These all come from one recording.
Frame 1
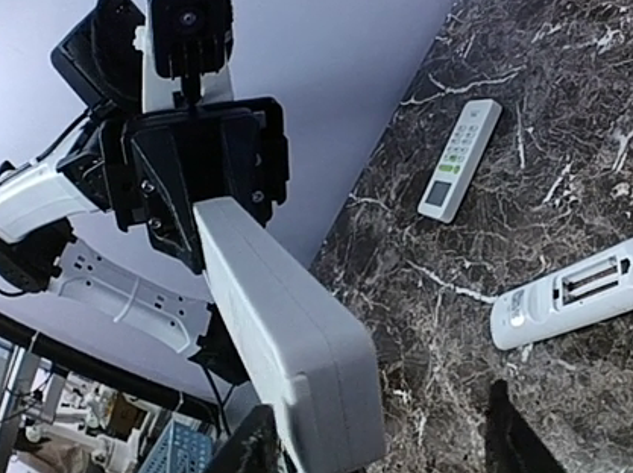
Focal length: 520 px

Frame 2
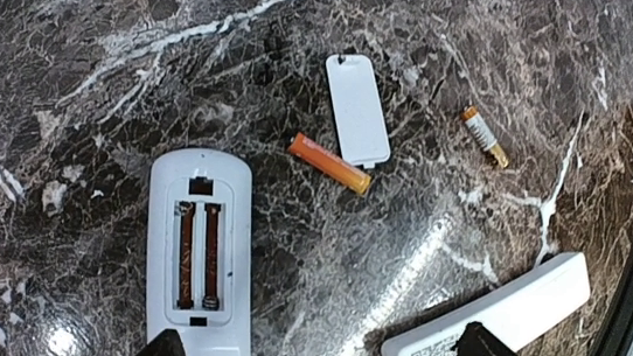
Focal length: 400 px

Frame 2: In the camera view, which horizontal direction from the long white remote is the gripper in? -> right
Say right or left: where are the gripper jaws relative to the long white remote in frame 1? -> left
